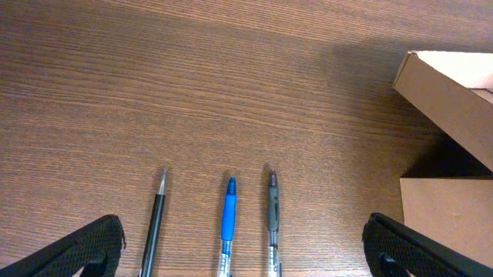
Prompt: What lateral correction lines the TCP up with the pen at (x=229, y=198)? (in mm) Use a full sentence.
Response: The lateral move that lines the hand up with the pen at (x=229, y=198) is 16 mm to the left.

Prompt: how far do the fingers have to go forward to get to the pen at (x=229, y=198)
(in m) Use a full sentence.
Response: Measured along the approach axis, the fingertips are short of the pen at (x=229, y=198) by 0.11 m.

